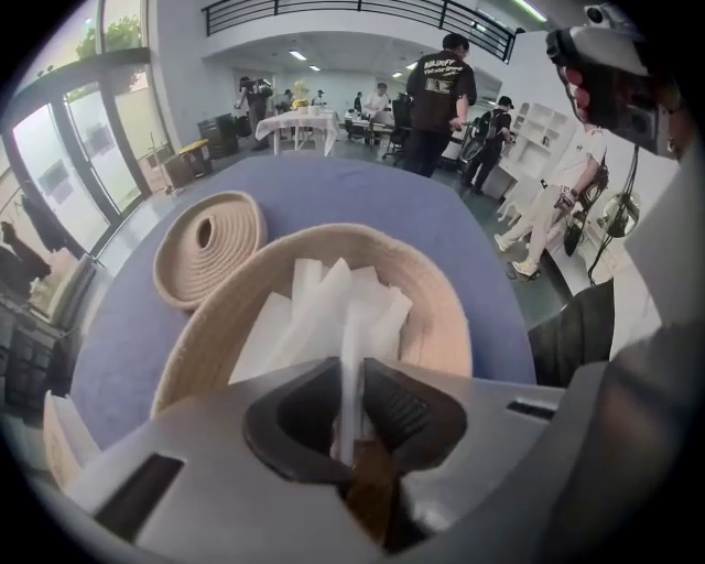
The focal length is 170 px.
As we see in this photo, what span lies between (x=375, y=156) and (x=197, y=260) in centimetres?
331.3

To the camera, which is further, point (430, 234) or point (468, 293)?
point (430, 234)

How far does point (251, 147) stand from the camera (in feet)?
9.13

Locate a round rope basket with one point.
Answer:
[443, 323]

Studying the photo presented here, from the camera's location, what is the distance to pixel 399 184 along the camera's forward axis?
13.23 inches

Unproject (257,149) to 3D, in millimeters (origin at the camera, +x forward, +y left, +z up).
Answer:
(2674, 1952, 2720)

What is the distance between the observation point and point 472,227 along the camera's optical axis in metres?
0.28

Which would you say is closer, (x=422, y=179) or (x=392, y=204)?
(x=392, y=204)

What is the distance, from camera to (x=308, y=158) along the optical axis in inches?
15.29

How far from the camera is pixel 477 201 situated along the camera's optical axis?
2088 millimetres

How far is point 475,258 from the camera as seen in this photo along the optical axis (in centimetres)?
22.9

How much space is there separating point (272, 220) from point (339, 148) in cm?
349.5

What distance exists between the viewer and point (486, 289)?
0.646 ft

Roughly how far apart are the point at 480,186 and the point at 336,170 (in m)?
3.18

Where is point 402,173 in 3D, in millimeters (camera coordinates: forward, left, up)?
(378, -134, 274)

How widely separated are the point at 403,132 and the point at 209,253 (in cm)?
317.9

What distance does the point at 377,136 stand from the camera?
296.5 cm

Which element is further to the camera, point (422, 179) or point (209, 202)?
point (422, 179)
